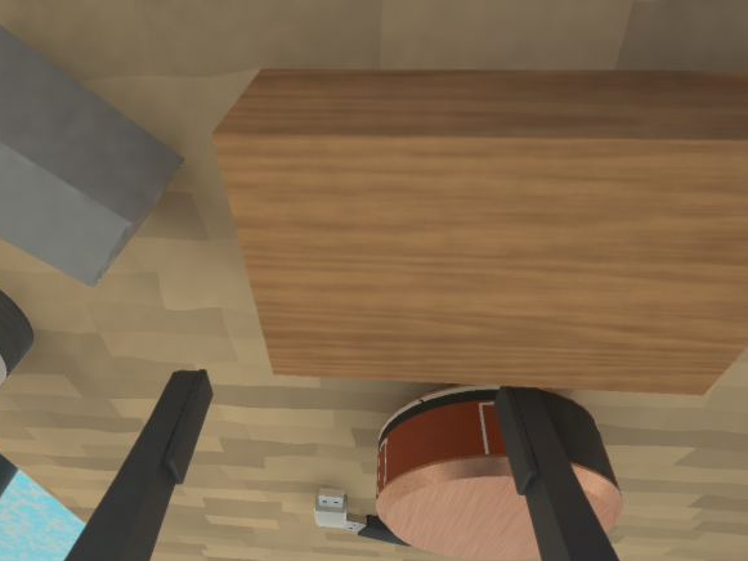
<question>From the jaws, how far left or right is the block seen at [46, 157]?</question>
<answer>left by 5.4 cm</answer>
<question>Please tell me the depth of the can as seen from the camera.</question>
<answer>approx. 13.2 cm</answer>
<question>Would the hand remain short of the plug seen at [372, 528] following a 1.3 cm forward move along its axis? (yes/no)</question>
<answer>yes</answer>
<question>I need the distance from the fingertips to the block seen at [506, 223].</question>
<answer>approx. 6.2 cm</answer>
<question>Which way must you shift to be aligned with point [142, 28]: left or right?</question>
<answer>left</answer>
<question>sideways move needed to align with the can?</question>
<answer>right by 3.5 cm</answer>
